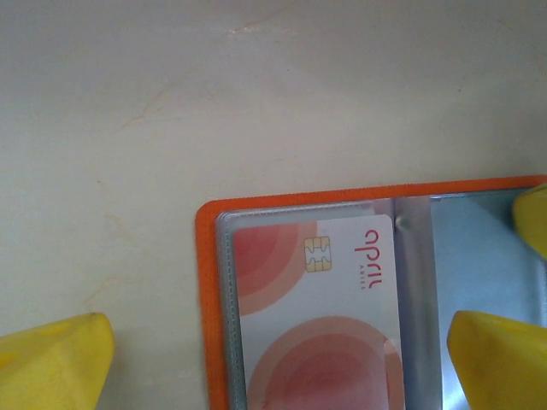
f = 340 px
The distance from the gripper fingertips to the card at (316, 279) is what? [cm]
Answer: I'd put it at 2.9cm.
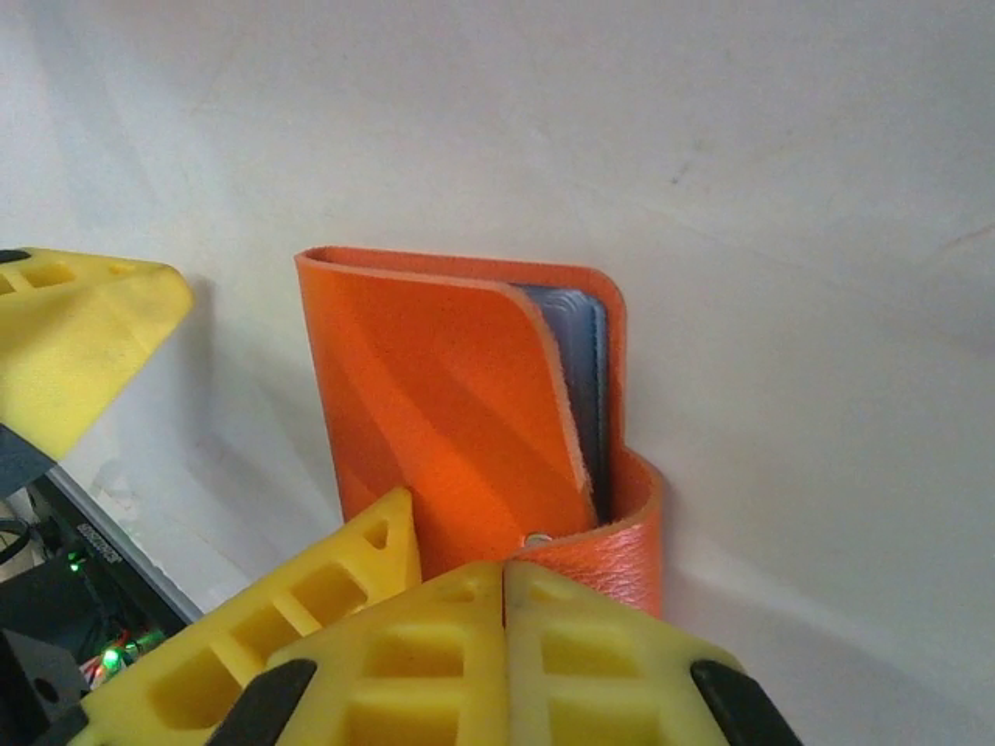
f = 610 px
The distance from the gripper fingertips to the card holder at (443, 389) is what? [cm]
Answer: I'd put it at 3.6cm.
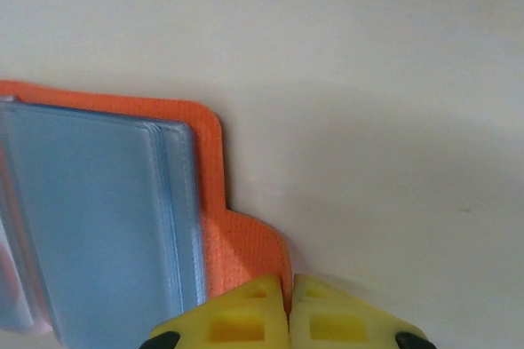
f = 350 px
The distance from the gripper fingertips to the card holder at (105, 182) is what? [cm]
Answer: I'd put it at 6.0cm.
